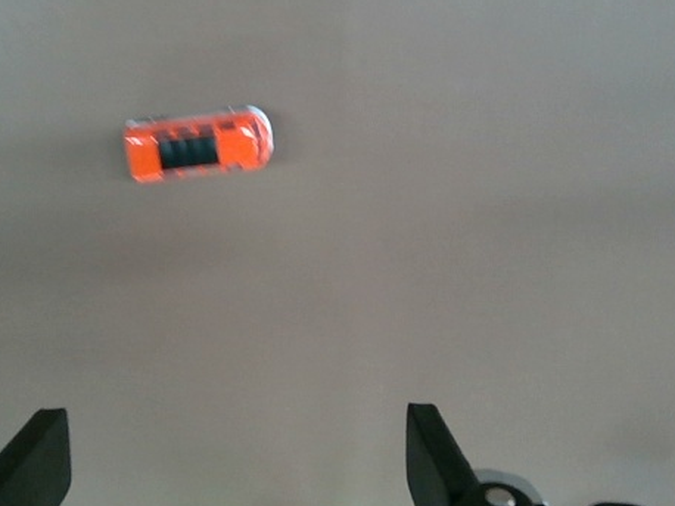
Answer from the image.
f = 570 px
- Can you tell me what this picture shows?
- A small orange toy vehicle sits on a plain greyish surface, with the black fingers of a gripper showing at the bottom edge.
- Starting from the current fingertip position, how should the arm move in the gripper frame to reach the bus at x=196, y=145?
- Left by 5.7 cm; up by 8.1 cm; forward by 32.0 cm.
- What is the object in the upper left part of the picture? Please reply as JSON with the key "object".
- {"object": "toy vehicle"}
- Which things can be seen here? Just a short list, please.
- Orange toy vehicle, black gripper fingers, plain grey surface
